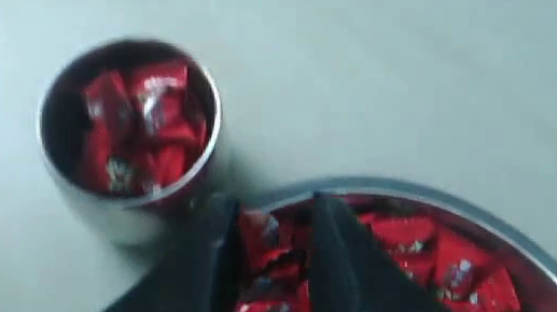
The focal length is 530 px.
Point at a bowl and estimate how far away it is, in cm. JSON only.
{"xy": [131, 220], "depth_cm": 19.3}
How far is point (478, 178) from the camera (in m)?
0.29
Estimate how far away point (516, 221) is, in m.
0.28
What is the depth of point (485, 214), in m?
0.24
